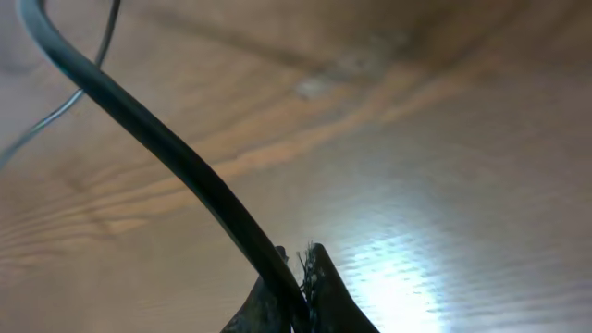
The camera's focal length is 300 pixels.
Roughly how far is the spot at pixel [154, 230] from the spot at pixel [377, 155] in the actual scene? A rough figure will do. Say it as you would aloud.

Two hundred thirty-nine millimetres.

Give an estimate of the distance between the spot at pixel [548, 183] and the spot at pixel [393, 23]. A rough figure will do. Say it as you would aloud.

One hundred thirty-five millimetres.

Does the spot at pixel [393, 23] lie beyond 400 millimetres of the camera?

No.

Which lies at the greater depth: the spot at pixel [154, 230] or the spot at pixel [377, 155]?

The spot at pixel [154, 230].

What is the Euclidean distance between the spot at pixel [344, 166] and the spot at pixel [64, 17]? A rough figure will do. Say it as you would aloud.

Three hundred forty-four millimetres.

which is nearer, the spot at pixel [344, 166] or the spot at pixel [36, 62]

The spot at pixel [344, 166].

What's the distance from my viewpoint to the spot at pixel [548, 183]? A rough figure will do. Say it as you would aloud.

One hundred seventy-three millimetres.

